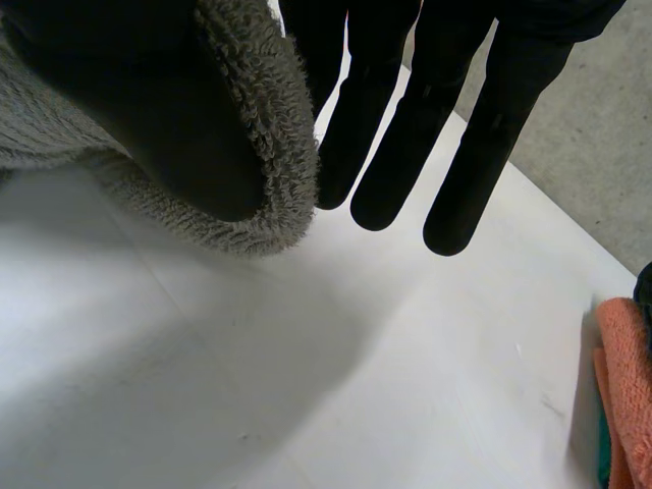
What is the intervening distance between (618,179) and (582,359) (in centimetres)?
33.0

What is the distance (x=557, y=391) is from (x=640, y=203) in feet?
1.245

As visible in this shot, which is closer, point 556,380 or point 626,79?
point 556,380

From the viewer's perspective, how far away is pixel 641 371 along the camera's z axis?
23.1cm

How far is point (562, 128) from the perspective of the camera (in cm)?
52.7

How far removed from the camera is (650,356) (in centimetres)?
24.0

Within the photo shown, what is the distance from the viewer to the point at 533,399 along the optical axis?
23.8 centimetres

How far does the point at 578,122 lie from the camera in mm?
515

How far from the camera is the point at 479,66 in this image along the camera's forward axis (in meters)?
0.563

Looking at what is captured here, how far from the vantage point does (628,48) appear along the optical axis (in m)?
0.465

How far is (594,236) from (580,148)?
12.1 centimetres

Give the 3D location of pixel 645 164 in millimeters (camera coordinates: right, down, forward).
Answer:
(395, -94, 486)

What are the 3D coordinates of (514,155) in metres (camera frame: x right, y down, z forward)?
(0.276, -0.123, 0.572)

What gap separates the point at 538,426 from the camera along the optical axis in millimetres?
227

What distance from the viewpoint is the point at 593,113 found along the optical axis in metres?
0.502

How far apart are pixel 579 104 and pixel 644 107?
0.220 feet

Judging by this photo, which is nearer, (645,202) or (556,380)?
(556,380)

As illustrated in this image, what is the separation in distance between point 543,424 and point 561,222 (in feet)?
1.151

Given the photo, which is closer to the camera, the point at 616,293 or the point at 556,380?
the point at 556,380

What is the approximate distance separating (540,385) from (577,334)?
89 millimetres

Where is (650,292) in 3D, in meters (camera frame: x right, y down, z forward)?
(0.237, 0.037, 0.287)
